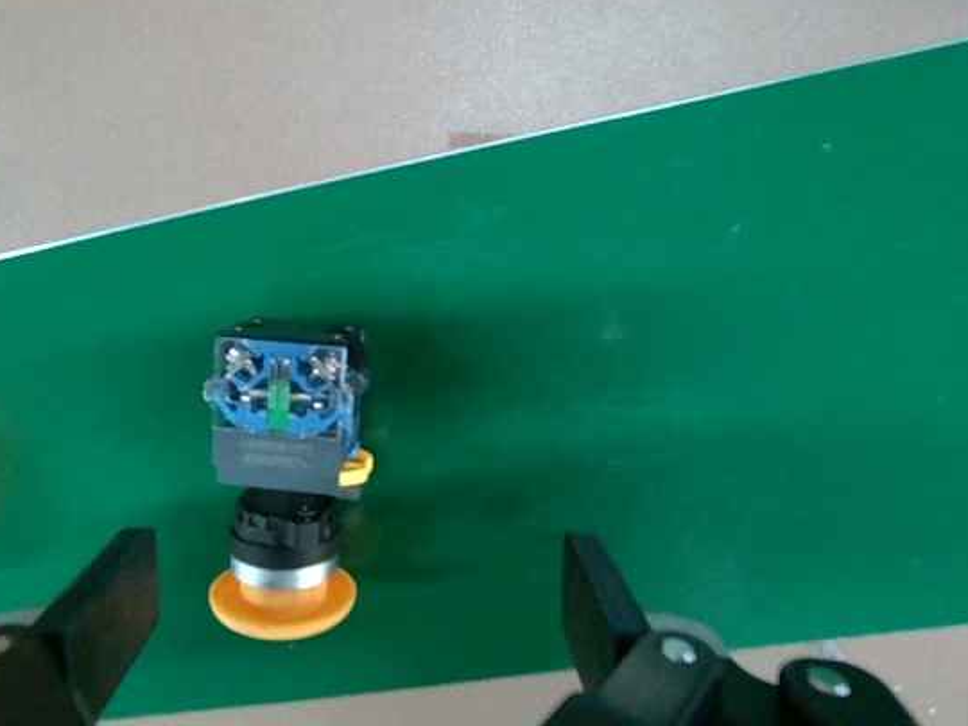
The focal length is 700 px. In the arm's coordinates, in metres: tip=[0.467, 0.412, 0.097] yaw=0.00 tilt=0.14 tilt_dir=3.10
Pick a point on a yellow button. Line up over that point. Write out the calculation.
Yellow button: at (284, 459)
Where the gripper would land: (388, 496)
Error right in the image ≈ -0.020 m
Error up in the image ≈ 0.021 m
Image right, in the arm's axes = (cos(yaw), sin(yaw)) = (cos(0.00), sin(0.00)) = (1.000, 0.000)
Image up, in the arm's axes = (-sin(yaw), cos(yaw)) = (0.000, 1.000)
Move = error right * image right + error up * image up = -0.020 * (1.000, 0.000) + 0.021 * (0.000, 1.000) = (-0.020, 0.021) m
Target = tip + move = (0.467, 0.412) + (-0.020, 0.021) = (0.447, 0.433) m
Distance to move = sqrt((-0.020)^2 + 0.021^2) = 0.029 m
Lined up before moving (within 0.02 m)? 0.029 >= 0.02, so no
